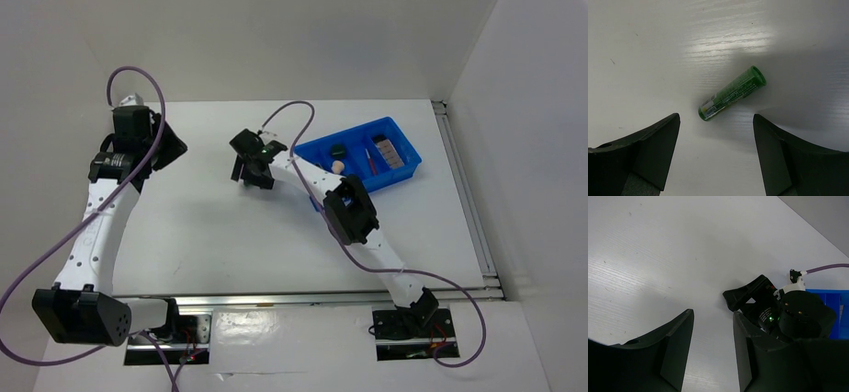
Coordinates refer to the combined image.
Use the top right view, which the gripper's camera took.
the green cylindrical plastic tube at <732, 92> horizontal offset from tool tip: right 15 millimeters
